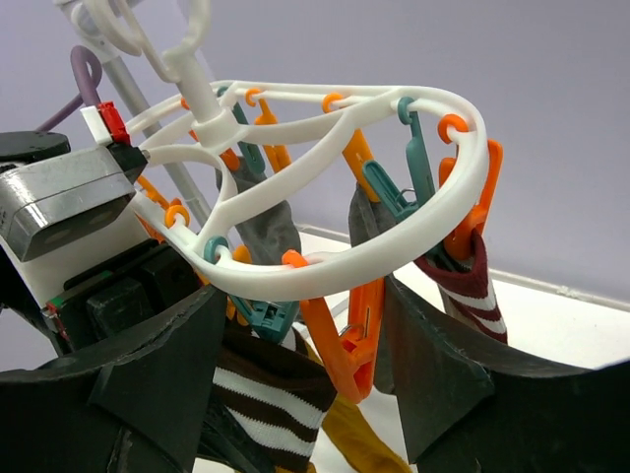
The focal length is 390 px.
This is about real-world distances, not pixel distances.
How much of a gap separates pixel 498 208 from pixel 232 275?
538 millimetres

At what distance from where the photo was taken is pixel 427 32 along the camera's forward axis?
0.454m

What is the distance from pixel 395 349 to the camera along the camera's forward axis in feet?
0.418

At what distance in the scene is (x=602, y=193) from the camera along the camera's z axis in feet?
1.551

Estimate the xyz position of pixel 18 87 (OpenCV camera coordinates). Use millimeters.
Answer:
(-437, -222, 563)

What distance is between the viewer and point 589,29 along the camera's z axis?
36.0 centimetres

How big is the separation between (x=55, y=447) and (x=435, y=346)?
71mm

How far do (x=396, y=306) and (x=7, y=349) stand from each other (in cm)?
73.4

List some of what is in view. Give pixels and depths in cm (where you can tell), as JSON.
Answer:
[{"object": "ring", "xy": [394, 247]}, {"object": "orange clip", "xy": [356, 340]}, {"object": "brown-and-white striped sock", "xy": [267, 399], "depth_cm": 19.2}]

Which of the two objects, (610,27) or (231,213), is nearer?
(231,213)

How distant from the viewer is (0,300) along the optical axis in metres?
0.230

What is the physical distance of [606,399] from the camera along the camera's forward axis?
0.039m

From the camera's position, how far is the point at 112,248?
19.5 centimetres

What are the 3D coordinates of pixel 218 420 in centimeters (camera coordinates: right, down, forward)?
(-4.8, 8.9, 18.9)

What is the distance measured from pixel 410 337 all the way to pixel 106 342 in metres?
0.076

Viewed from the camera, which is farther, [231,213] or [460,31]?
[460,31]

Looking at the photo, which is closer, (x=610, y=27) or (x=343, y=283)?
(x=343, y=283)

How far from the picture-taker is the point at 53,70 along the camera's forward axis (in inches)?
23.21
